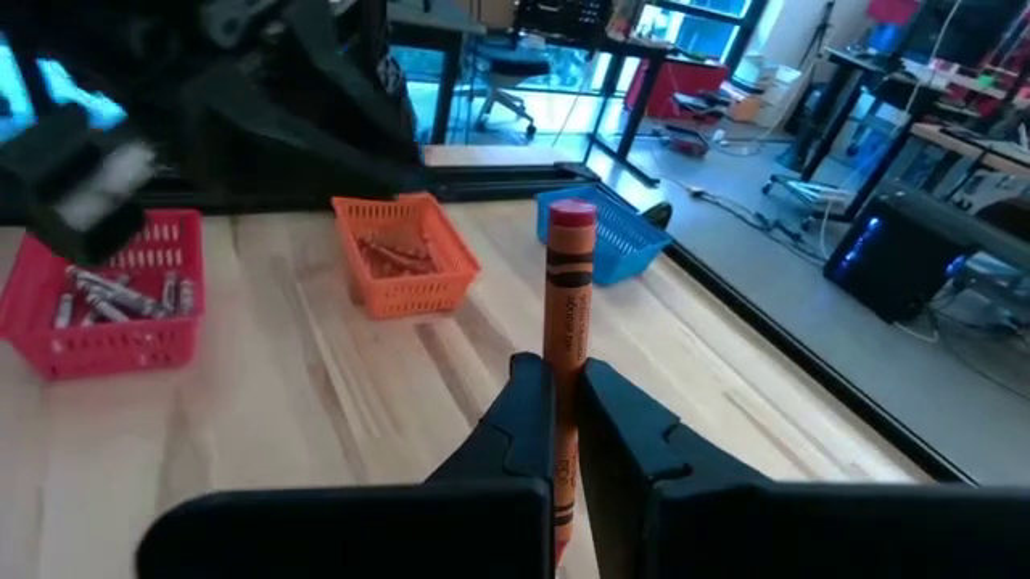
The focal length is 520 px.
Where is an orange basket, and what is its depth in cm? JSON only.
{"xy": [406, 240], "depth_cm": 59.9}
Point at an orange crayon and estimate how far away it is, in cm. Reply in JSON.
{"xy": [573, 214], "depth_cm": 9.1}
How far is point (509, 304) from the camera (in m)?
0.568
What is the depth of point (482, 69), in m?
3.415
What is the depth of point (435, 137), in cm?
280.8
